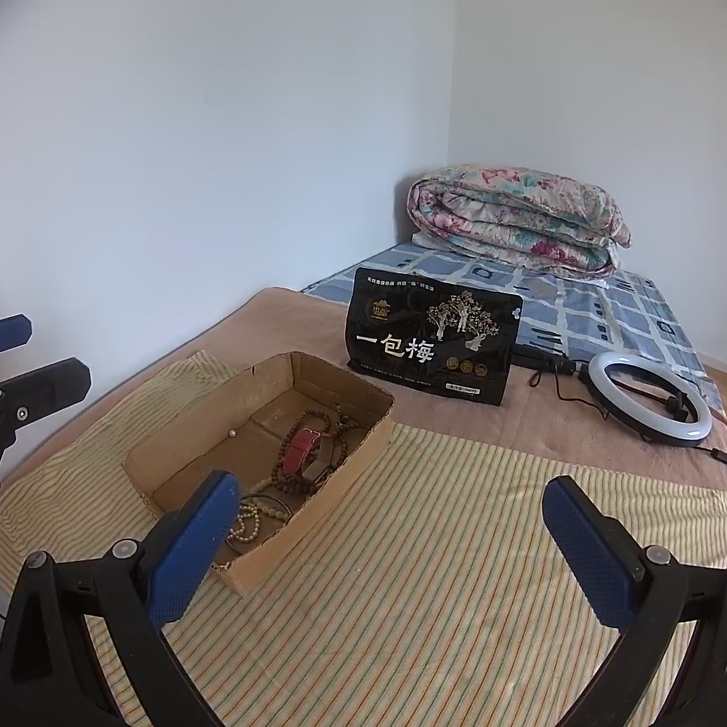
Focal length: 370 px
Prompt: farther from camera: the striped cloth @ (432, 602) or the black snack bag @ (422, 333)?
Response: The black snack bag.

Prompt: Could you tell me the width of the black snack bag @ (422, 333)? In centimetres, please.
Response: 15.0cm.

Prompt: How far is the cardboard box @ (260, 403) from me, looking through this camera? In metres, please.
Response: 0.443m.

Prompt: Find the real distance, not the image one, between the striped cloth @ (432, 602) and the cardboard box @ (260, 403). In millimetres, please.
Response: 309mm.

